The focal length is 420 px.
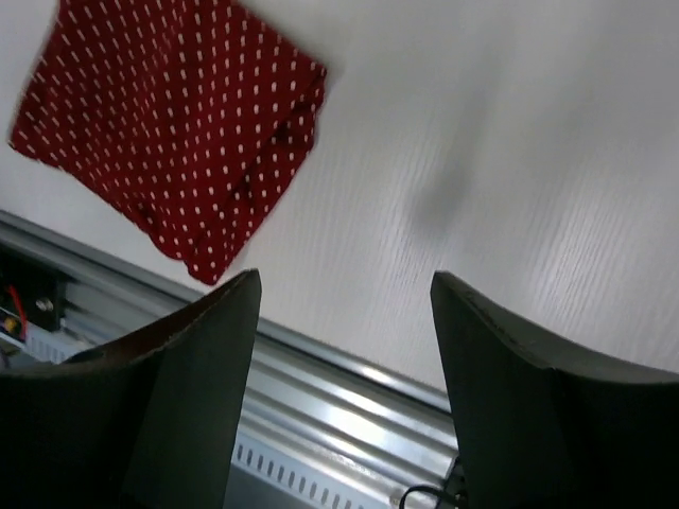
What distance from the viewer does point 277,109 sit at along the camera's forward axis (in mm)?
295

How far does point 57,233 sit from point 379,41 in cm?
35.2

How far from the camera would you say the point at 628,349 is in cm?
25.8

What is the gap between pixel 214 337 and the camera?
3.79 inches

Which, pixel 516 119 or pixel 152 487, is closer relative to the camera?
pixel 152 487

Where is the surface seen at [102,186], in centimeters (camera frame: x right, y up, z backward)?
(-20.7, 6.2, -36.2)

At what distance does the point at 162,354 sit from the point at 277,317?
26.8cm

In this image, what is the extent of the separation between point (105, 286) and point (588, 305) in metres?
0.403

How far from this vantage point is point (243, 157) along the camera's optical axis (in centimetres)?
30.8

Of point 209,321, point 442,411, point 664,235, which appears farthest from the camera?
point 442,411

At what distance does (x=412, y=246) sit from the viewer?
291 millimetres

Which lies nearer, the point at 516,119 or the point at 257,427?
the point at 516,119

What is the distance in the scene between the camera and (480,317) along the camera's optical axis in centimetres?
9.8

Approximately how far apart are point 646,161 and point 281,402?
309 millimetres

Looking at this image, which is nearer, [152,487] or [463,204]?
[152,487]

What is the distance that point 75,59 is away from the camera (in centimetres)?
33.7

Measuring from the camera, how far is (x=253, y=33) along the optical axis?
289 mm

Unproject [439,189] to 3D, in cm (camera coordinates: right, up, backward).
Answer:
(6.8, 4.6, -27.9)

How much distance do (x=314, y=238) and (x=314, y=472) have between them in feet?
0.644

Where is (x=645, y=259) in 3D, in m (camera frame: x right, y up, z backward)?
(0.187, -0.001, -0.247)

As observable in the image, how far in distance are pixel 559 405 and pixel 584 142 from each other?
23.8cm

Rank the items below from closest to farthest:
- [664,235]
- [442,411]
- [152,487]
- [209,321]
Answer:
[152,487]
[209,321]
[664,235]
[442,411]

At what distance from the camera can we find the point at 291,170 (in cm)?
30.7
